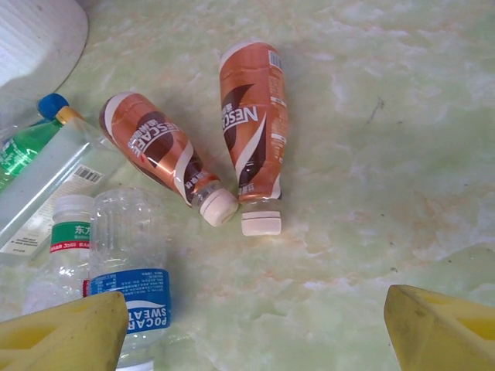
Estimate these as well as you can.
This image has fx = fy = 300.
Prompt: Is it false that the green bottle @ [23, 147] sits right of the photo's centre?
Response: Yes.

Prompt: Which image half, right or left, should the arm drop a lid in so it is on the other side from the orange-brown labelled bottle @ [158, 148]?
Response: Right.

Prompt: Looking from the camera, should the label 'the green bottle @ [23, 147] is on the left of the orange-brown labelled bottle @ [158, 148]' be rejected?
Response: No.

